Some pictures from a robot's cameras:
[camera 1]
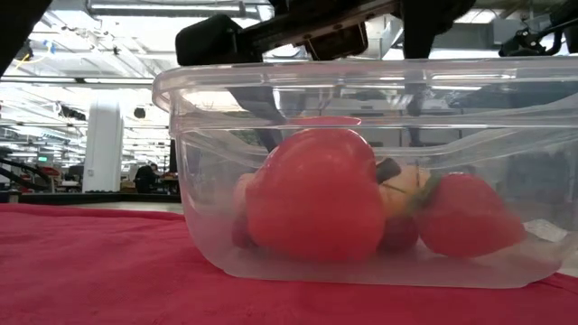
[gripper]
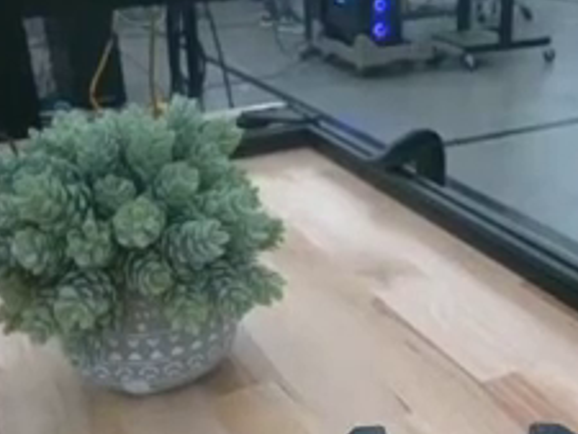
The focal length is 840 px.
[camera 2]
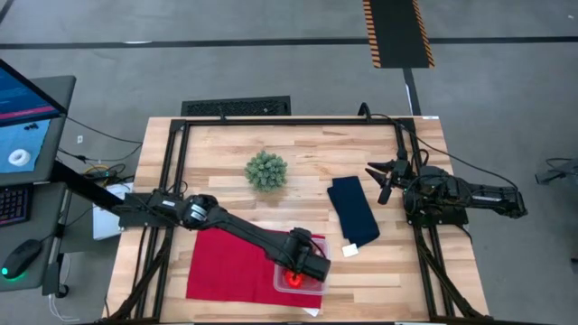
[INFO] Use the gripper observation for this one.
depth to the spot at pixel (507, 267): 0.5 metres
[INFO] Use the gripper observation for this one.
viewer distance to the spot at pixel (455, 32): 4.7 metres
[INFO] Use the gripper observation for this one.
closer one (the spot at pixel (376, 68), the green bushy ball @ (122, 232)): the green bushy ball @ (122, 232)
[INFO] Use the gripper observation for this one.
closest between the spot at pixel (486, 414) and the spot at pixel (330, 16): the spot at pixel (486, 414)
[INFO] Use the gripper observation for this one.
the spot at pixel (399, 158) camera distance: 0.7 metres
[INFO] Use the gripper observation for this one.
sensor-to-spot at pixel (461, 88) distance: 4.2 metres
